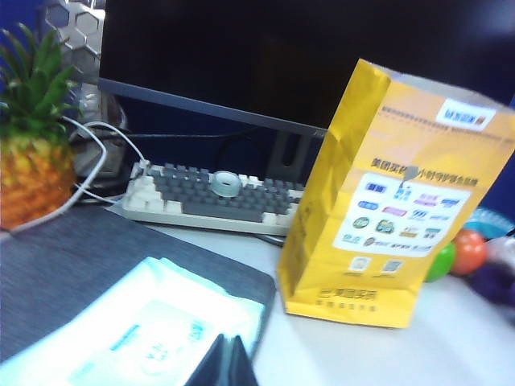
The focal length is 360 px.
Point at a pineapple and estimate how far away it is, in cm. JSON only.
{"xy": [36, 156], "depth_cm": 38.7}
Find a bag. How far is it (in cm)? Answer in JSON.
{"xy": [415, 149], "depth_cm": 31.4}
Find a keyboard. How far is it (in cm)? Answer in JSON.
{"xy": [174, 195], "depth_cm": 52.1}
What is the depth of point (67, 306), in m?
0.309
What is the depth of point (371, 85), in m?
0.319
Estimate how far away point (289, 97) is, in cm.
50.9
